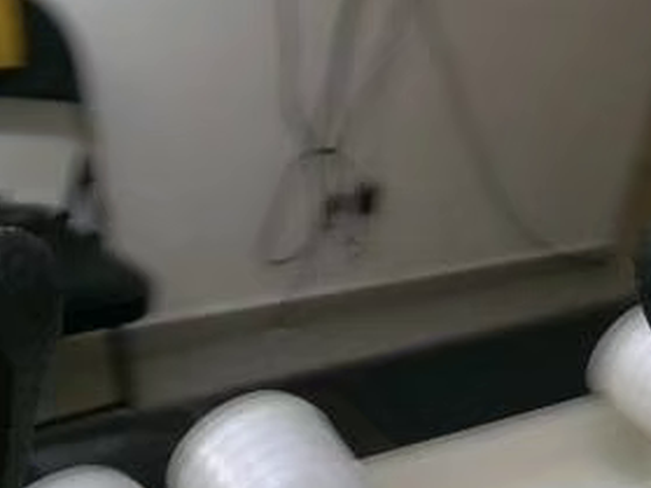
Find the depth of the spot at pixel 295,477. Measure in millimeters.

301 mm

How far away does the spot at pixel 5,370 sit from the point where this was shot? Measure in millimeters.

83 mm

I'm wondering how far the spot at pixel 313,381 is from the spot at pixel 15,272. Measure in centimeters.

31.0 cm

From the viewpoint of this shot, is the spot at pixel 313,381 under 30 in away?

yes

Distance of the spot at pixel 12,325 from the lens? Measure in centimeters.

8.4 cm

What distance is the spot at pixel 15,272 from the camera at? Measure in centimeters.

8.7 cm

